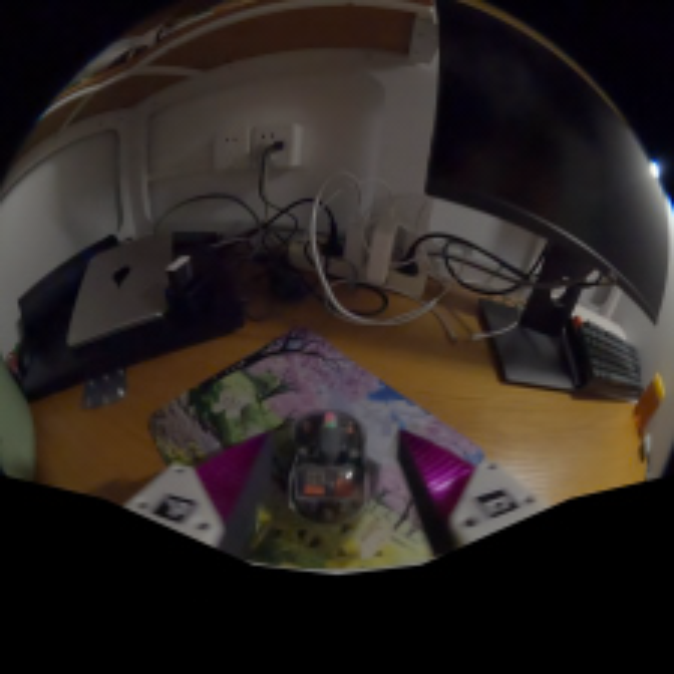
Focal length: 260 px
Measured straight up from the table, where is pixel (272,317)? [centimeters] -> It's 0.0 centimetres up.
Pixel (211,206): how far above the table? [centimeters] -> It's 8.1 centimetres up.
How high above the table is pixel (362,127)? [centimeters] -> Its height is 25.9 centimetres.
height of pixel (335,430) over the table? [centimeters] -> Its height is 3.7 centimetres.
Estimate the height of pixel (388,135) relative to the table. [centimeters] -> Its height is 25.1 centimetres.
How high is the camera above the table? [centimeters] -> The camera is at 21.0 centimetres.
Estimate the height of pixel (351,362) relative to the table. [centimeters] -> It's 0.0 centimetres up.
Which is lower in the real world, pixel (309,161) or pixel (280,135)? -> It's pixel (309,161).
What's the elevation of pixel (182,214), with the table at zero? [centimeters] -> It's 6.4 centimetres up.
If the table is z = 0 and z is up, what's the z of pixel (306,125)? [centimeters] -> It's 25.8 centimetres up.
